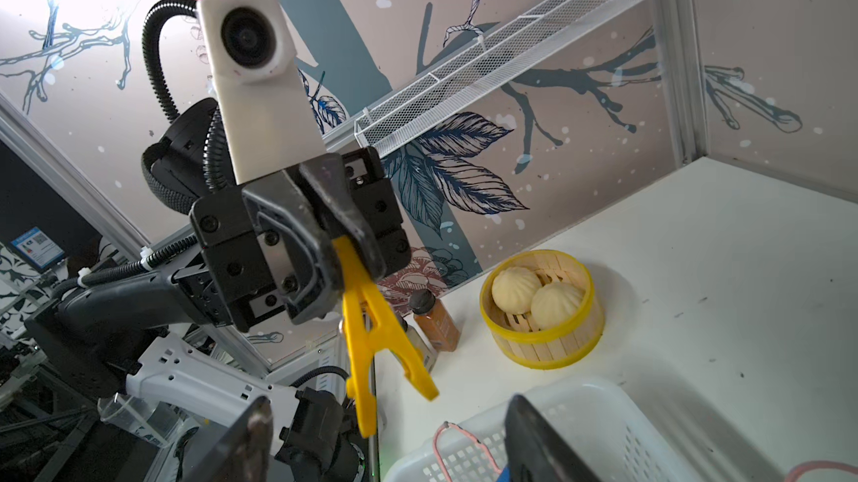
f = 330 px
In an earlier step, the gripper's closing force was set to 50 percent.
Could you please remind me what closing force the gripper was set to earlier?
50 percent
What is the Euclidean distance from the gripper fingertips to the yellow clothespin at (372, 334)?
0.020 m
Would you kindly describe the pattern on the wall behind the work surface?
The wall has a botanical pattern of blue-grey branches and dark outlined leaves on a pale pinkish background.
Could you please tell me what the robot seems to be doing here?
A robot arm seems to be holding up a clip, perhaps to move it or hand it over to another gripper.
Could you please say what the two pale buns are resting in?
The two buns are in a round steamer basket with yellow edges.
